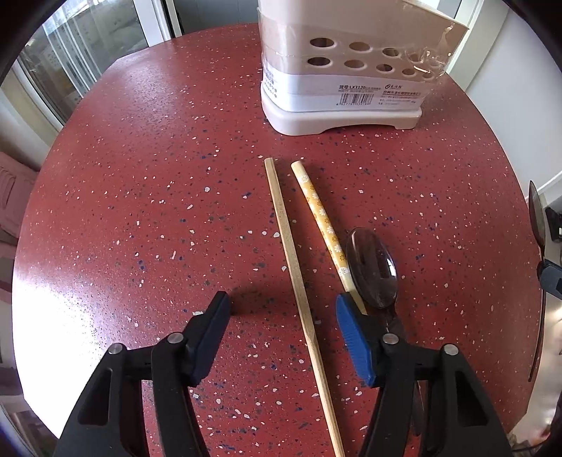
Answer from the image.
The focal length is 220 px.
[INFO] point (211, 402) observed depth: 102 mm
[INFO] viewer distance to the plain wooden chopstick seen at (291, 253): 126 mm
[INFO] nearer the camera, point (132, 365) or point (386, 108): point (132, 365)
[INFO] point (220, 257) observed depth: 129 mm
